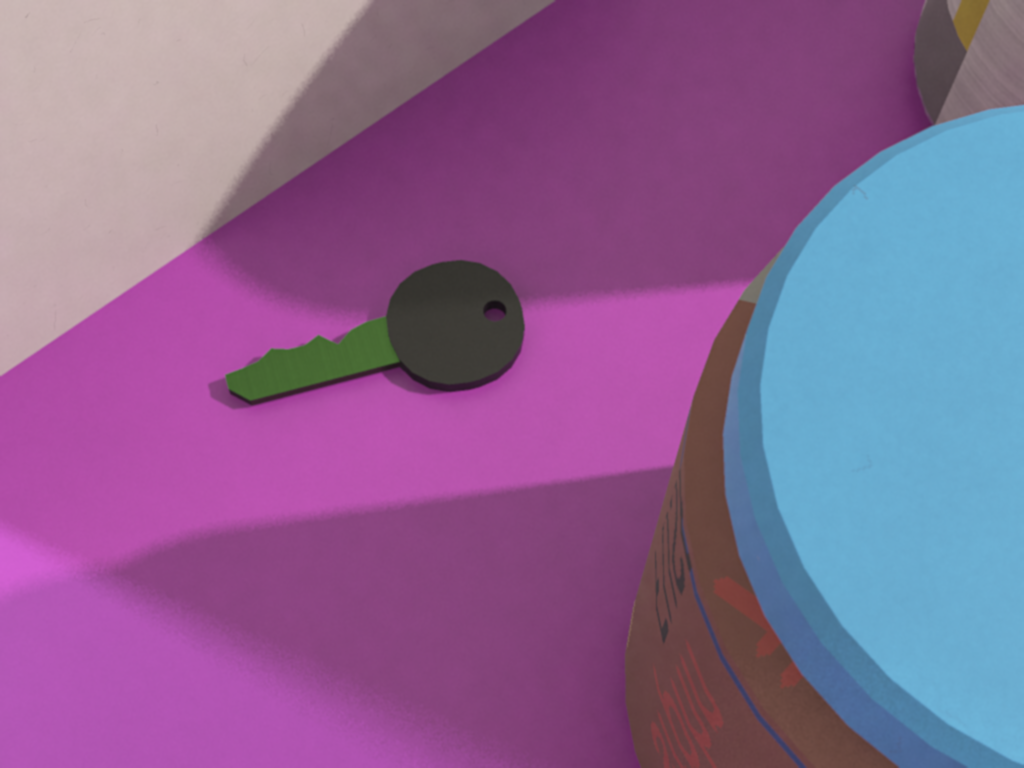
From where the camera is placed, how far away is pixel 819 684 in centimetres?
17.2

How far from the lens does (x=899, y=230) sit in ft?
0.593

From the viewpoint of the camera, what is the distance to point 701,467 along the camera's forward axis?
189mm

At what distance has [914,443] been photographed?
171 mm

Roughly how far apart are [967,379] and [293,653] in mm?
132

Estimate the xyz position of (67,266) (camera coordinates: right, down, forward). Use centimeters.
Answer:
(-7.1, -1.9, 27.8)

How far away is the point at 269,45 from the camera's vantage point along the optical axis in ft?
0.886

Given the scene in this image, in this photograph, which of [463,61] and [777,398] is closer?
[777,398]

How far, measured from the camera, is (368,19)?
28.4 cm

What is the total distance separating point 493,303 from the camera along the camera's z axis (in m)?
0.294

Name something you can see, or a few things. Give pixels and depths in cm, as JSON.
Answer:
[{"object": "key", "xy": [408, 338], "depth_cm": 29.0}]

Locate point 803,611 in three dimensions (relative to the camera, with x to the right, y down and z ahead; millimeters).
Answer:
(28, 22, 165)

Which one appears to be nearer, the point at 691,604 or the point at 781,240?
the point at 691,604

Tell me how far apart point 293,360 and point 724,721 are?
0.117 m

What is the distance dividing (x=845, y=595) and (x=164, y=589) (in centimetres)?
14.1

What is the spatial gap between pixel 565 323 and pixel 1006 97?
81mm

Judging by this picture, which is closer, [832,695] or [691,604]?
[832,695]

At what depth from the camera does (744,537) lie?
17.6 cm
